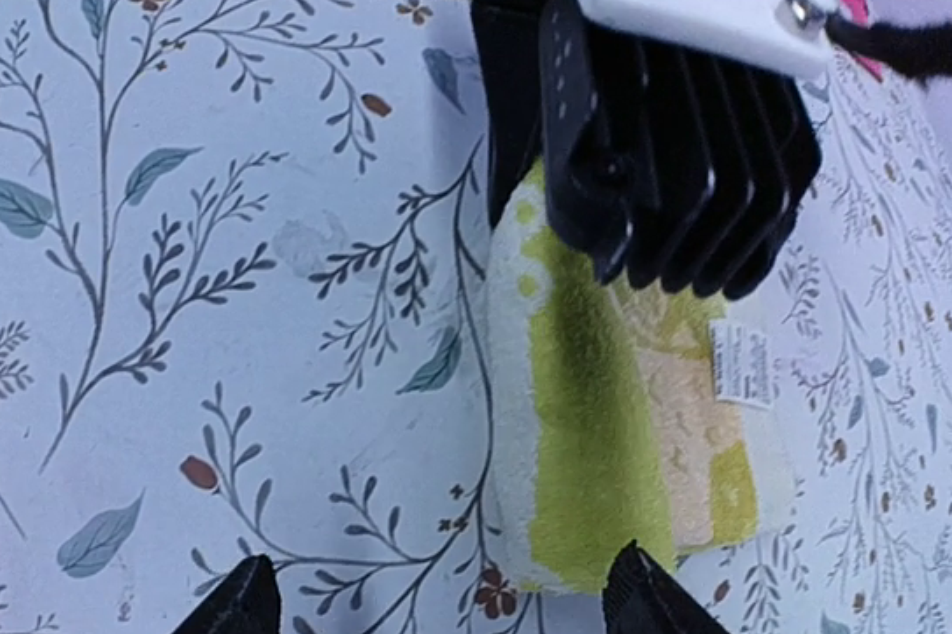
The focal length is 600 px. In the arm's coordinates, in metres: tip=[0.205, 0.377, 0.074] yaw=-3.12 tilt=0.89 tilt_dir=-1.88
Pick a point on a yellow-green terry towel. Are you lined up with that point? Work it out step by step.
Yellow-green terry towel: pixel (621, 447)
Going straight down, the gripper lands at: (357, 555)
Gap right in the image ~ 0.055 m
Gap up in the image ~ 0.026 m
Image right, in the arm's axes = (cos(yaw), sin(yaw)) = (cos(-3.12), sin(-3.12)) = (-1.000, -0.022)
Image up, in the arm's axes = (-sin(yaw), cos(yaw)) = (0.022, -1.000)
Move = gap right * image right + gap up * image up = 0.055 * (-1.000, -0.022) + 0.026 * (0.022, -1.000) = (-0.054, -0.027) m
New position = tip + move = (0.205, 0.377) + (-0.054, -0.027) = (0.151, 0.350) m
Length of the move = sqrt((-0.054)**2 + (-0.027)**2) = 0.060 m
Lined up (within 0.02 m)? 0.060 >= 0.02, so no
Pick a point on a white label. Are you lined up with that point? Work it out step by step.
White label: pixel (742, 365)
Going straight down, the gripper lands at: (357, 555)
Gap right in the image ~ 0.136 m
Gap up in the image ~ 0.056 m
Image right, in the arm's axes = (cos(yaw), sin(yaw)) = (cos(-3.12), sin(-3.12)) = (-1.000, -0.022)
Image up, in the arm's axes = (-sin(yaw), cos(yaw)) = (0.022, -1.000)
Move = gap right * image right + gap up * image up = 0.136 * (-1.000, -0.022) + 0.056 * (0.022, -1.000) = (-0.135, -0.059) m
New position = tip + move = (0.205, 0.377) + (-0.135, -0.059) = (0.070, 0.318) m
Length of the move = sqrt((-0.135)**2 + (-0.059)**2) = 0.147 m
Lined up (within 0.02 m)? 0.147 >= 0.02, so no
